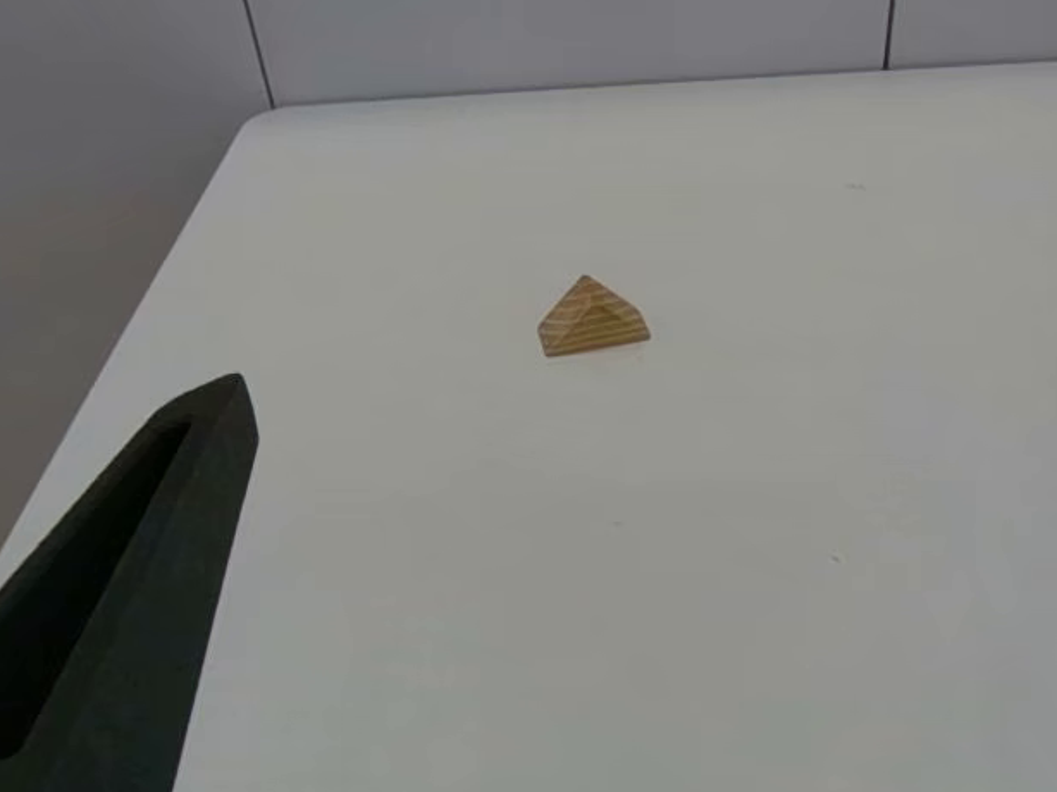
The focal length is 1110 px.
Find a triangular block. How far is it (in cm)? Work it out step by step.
Position in the image: (594, 321)
Endpoints: (543, 321), (631, 305)
Size in the image = √((631 - 543)² + (321 - 305)²) = 89 px
True size ≈ 4.0 cm
Distance from the camera = focal length × true size / size in the image = 1110 × 4.0 / 89 = 49.9 cm
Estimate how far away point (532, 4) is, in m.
0.684
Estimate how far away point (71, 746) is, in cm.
7.6
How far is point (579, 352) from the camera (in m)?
0.499
